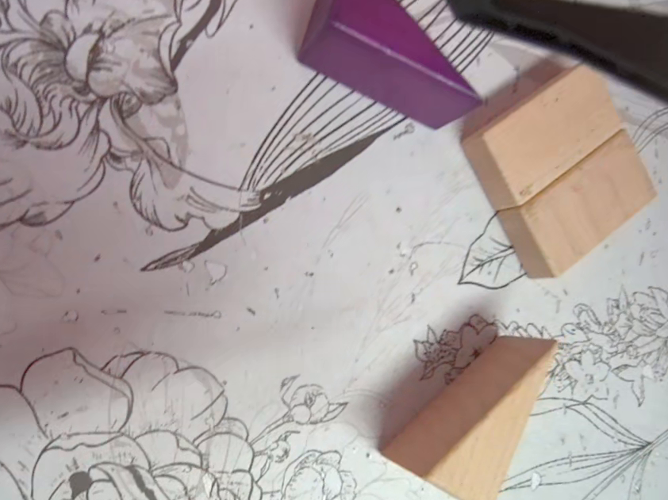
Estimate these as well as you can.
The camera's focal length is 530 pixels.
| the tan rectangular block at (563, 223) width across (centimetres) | 2.9 |
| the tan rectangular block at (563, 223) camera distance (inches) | 7.9 |
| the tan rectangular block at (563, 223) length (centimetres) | 6.3 |
